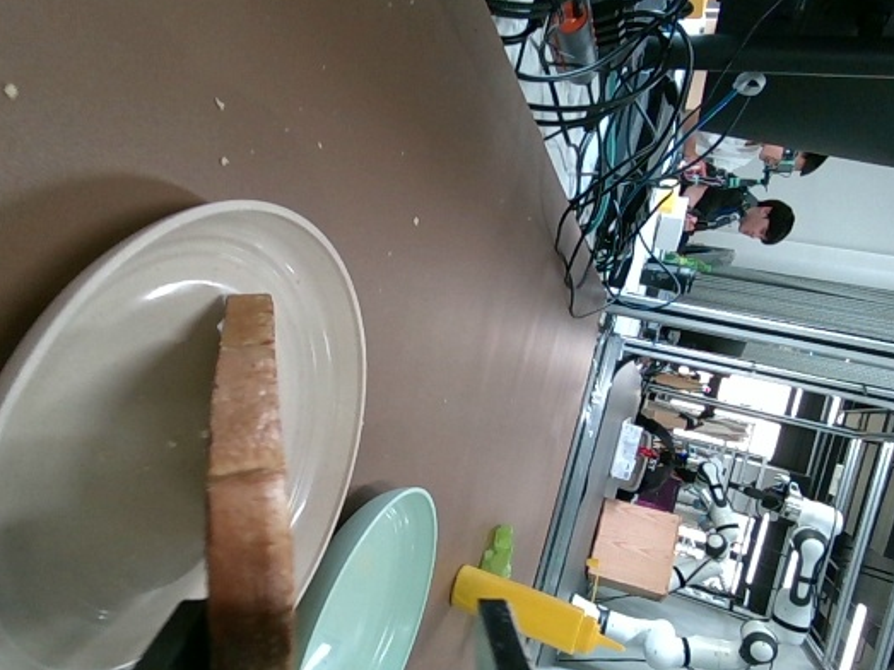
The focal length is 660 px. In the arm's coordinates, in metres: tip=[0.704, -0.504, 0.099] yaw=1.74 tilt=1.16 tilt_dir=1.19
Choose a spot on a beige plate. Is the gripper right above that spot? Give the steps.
Beige plate: pixel (76, 523)
Going straight down, the gripper lands at: (69, 508)
Gap right in the image ≈ 0.000 m
Gap up in the image ≈ -0.007 m
Image right, in the arm's axes = (cos(yaw), sin(yaw)) = (cos(1.74), sin(1.74)) = (-0.168, 0.986)
Image up, in the arm's axes = (-sin(yaw), cos(yaw)) = (-0.986, -0.168)
Move = gap right × image right + gap up × image up = 0.000 × (-0.168, 0.986) + (-0.007) × (-0.986, -0.168) = (0.007, 0.001) m
Goal = tip + move = (0.704, -0.504) + (0.007, 0.001) = (0.711, -0.503) m
Length of the move = √(0.007² + 0.001²) = 0.007 m
Lined up (within 0.02 m)? 0.007 < 0.02, so yes
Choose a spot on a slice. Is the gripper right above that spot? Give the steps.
Slice: pixel (250, 542)
Going straight down, the gripper lands at: (69, 508)
Gap right in the image ≈ -0.014 m (measured in the arm's xy plane; from this camera angle, the point appears right of the landing spot)
Gap up in the image ≈ 0.038 m (measured in the arm's xy plane; from this camera angle, the point appears below the landing spot)
Image right, in the arm's axes = (cos(yaw), sin(yaw)) = (cos(1.74), sin(1.74)) = (-0.168, 0.986)
Image up, in the arm's axes = (-sin(yaw), cos(yaw)) = (-0.986, -0.168)
Move = gap right × image right + gap up × image up = -0.014 × (-0.168, 0.986) + 0.038 × (-0.986, -0.168) = (-0.035, -0.020) m
Goal = tip + move = (0.704, -0.504) + (-0.035, -0.020) = (0.669, -0.524) m
Length of the move = √((-0.035)² + (-0.020)²) = 0.040 m
Lined up (within 0.02 m)? 0.040 ≥ 0.02, so no
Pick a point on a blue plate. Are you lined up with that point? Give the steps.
Blue plate: pixel (359, 611)
Going straight down, the gripper lands at: (69, 508)
Gap right in the image ≈ 0.162 m
Gap up in the image ≈ -0.244 m
Image right, in the arm's axes = (cos(yaw), sin(yaw)) = (cos(1.74), sin(1.74)) = (-0.168, 0.986)
Image up, in the arm's axes = (-sin(yaw), cos(yaw)) = (-0.986, -0.168)
Move = gap right × image right + gap up × image up = 0.162 × (-0.168, 0.986) + (-0.244) × (-0.986, -0.168) = (0.213, 0.201) m
Goal = tip + move = (0.704, -0.504) + (0.213, 0.201) = (0.917, -0.303) m
Length of the move = √(0.213² + 0.201²) = 0.293 m
Lined up (within 0.02 m)? 0.293 ≥ 0.02, so no
